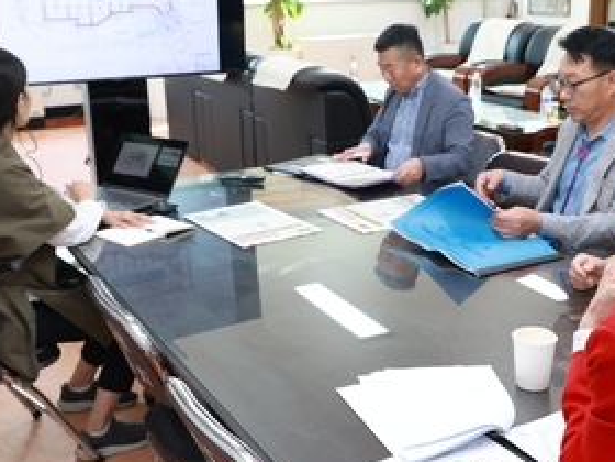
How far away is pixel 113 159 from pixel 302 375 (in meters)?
1.59

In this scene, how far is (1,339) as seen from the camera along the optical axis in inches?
94.3

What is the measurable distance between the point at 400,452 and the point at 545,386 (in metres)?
0.35

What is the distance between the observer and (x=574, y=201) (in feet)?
8.55

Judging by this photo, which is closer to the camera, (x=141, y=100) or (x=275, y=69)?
(x=141, y=100)

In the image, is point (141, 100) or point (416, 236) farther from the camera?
point (141, 100)

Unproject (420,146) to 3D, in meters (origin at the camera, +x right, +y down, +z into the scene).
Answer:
(0.45, -0.34, 3.36)

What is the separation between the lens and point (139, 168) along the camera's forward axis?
114 inches

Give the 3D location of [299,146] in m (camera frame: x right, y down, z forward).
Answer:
(-0.04, -0.47, 4.77)

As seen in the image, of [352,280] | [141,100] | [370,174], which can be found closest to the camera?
[352,280]

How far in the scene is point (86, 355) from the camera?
2.90 metres

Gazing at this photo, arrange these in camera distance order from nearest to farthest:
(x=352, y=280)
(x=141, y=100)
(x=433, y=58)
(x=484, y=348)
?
(x=484, y=348), (x=352, y=280), (x=141, y=100), (x=433, y=58)

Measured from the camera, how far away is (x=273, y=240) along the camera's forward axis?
2.40 metres

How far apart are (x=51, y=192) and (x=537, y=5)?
8153mm

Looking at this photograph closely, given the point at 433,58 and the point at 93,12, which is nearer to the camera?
the point at 93,12

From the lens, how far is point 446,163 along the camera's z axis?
3.13m

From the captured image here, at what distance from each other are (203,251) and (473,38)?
7050 mm

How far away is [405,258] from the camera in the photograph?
2214 millimetres

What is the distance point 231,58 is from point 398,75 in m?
0.71

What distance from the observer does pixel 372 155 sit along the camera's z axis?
11.6 feet

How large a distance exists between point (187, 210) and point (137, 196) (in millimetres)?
202

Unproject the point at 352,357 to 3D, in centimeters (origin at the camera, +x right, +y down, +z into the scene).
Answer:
(9, 25, 168)

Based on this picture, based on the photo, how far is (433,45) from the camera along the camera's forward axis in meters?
9.73
